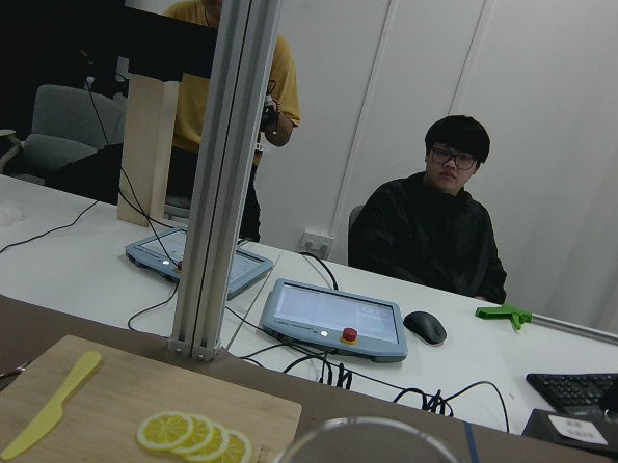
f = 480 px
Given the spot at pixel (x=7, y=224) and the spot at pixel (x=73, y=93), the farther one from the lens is the spot at pixel (x=73, y=93).
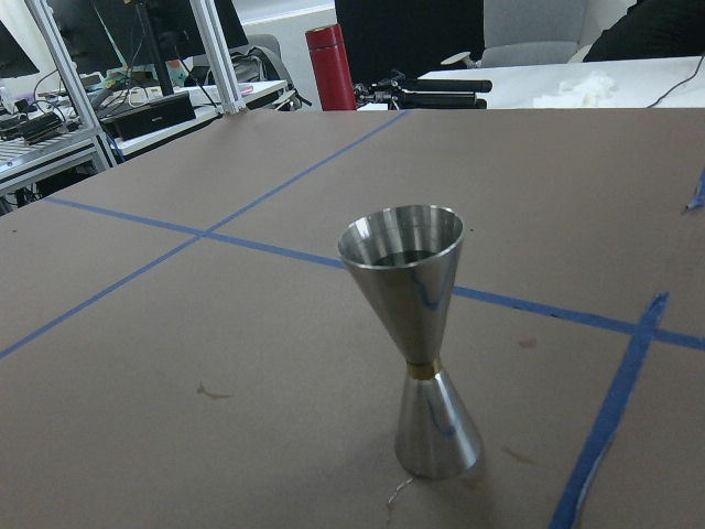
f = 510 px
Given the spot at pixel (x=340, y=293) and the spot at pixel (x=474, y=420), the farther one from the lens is the spot at pixel (x=340, y=293).
